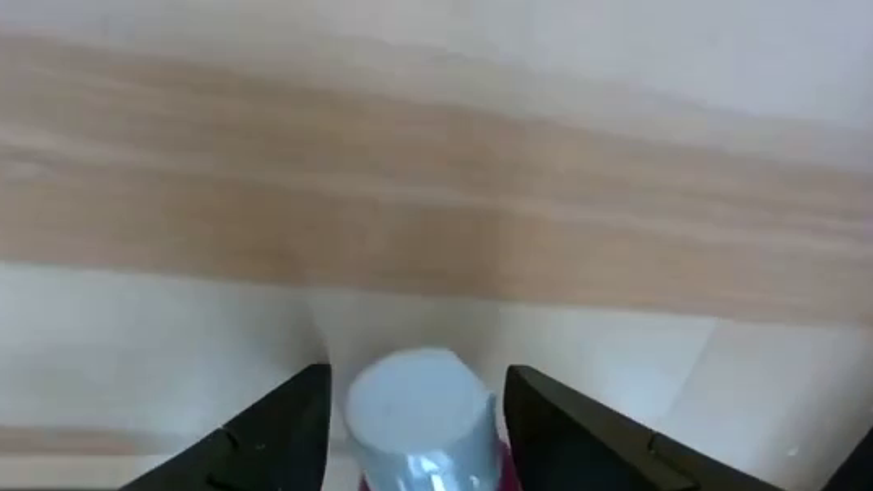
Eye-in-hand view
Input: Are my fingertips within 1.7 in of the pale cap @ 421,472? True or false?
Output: True
